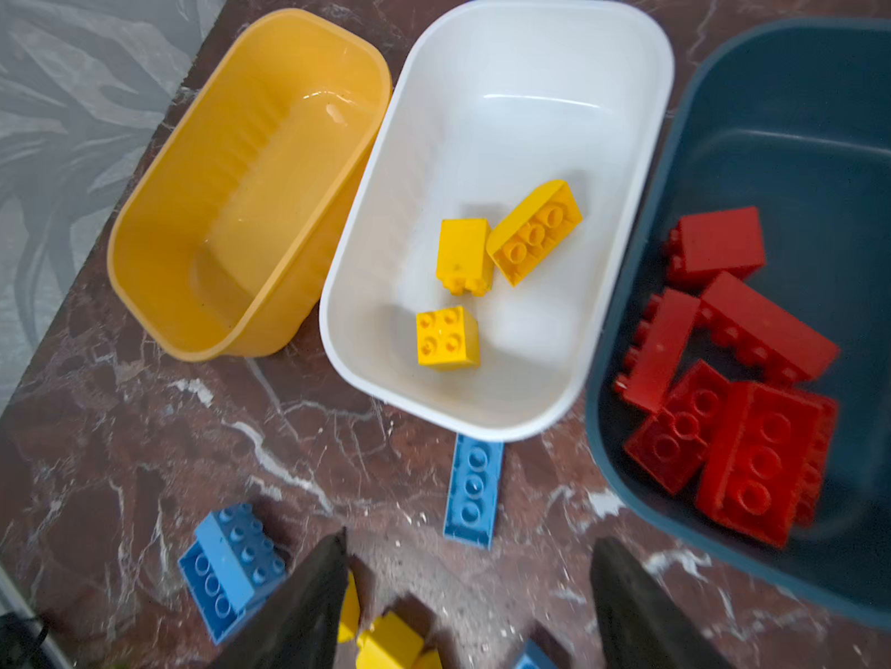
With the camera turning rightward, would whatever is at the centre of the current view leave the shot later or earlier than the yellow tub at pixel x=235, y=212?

later

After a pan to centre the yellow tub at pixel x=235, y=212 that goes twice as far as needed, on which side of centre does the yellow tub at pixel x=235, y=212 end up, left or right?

right

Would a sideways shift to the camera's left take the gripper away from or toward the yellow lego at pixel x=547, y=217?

away from

